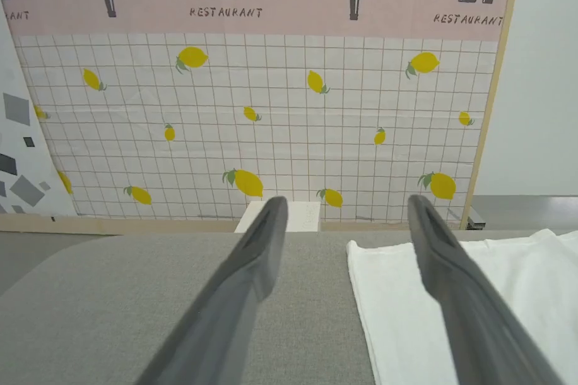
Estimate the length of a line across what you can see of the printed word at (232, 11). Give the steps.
Actual size ≈ 17.4 cm
Endpoints: (189, 11), (261, 12)
Size in the image = √((261 − 189)² + (12 − 11)²) = 72 px
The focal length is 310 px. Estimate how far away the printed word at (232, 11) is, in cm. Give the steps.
Depth = focal length × actual size / size in the image = 310 × 17.4 / 72 = 74.9 cm
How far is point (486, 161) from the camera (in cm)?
109.3
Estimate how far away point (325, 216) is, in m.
0.99
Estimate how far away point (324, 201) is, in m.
0.97
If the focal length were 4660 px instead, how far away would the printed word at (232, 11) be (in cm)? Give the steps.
Depth = focal length × actual size / size in the image = 4660 × 17.4 / 72 = 1126.2 cm
